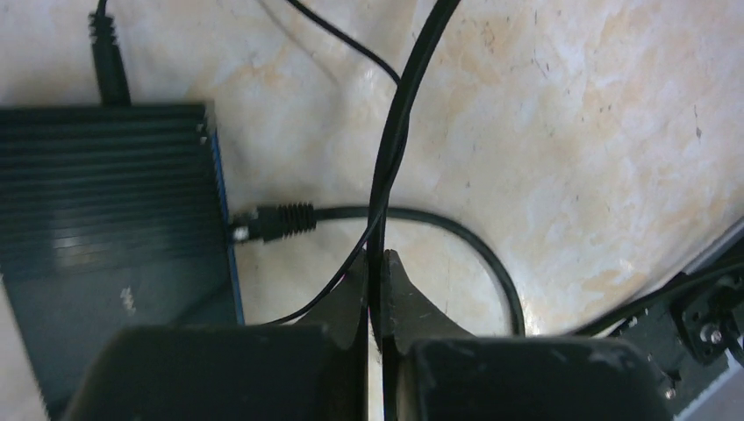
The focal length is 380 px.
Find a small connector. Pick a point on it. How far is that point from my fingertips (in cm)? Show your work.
Where the fingertips would meet: at (378, 259), depth ≈ 14.9 cm
Small connector: at (275, 223), depth ≈ 14.5 cm
Forward = object depth - fingertip depth = 14.5 - 14.9 = -0.4 cm
Right of the fingertips ≈ -3.9 cm
Down from the fingertips ≈ -1.4 cm
Total distance = sqrt(forward^2 + right^2 + down^2) = sqrt((-0.4)^2 + (-3.9)^2 + (-1.4)^2) = 4.2 cm
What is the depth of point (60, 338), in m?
0.123
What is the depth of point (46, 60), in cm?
12.3
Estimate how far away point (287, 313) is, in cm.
17.5
